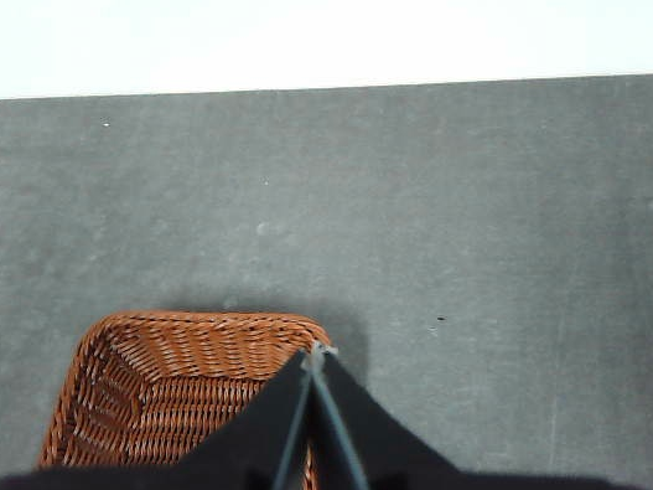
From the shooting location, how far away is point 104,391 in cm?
41.2

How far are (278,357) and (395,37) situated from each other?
344mm

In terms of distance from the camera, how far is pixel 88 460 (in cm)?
38.7

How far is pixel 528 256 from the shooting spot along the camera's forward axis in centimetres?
49.1

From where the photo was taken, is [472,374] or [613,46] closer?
[472,374]

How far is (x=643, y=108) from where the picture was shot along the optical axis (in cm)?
56.6

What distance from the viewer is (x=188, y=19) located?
575 millimetres

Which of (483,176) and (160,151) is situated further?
(160,151)

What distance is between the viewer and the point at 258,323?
40.8 centimetres

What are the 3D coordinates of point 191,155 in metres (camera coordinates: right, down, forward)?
(-0.146, -0.096, 0.603)

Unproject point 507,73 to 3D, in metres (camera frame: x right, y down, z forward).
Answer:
(0.190, -0.180, 0.595)

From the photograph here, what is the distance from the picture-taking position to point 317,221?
537 millimetres

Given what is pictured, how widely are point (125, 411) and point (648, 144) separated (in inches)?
20.65

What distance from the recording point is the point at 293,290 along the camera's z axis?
499 millimetres

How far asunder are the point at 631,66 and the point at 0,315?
66.1 cm

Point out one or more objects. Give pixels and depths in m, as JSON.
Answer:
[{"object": "basket", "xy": [160, 386], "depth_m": 0.450}]

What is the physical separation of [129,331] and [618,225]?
16.59 inches

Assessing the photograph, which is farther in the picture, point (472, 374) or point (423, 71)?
point (423, 71)
